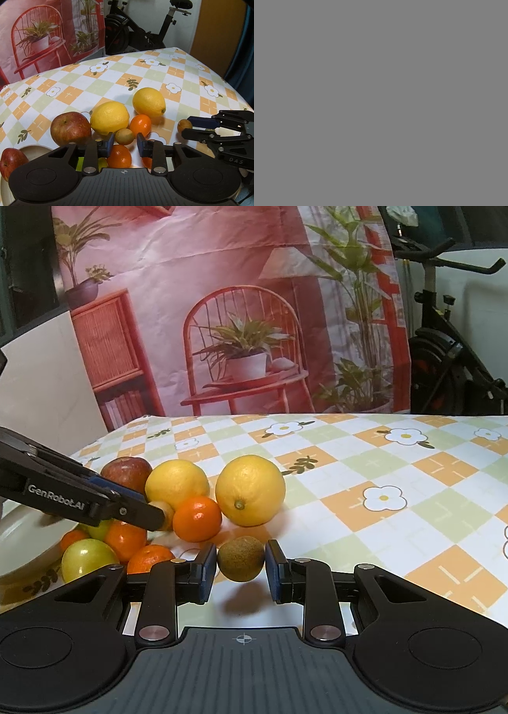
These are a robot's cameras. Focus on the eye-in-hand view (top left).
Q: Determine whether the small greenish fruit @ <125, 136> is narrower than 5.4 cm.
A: Yep.
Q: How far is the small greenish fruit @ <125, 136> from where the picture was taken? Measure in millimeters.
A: 164
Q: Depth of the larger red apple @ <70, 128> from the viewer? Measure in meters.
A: 0.152
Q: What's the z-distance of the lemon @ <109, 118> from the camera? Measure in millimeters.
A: 176
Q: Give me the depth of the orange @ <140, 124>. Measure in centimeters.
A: 18.6
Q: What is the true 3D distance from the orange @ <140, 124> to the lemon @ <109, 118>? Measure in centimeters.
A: 5.0
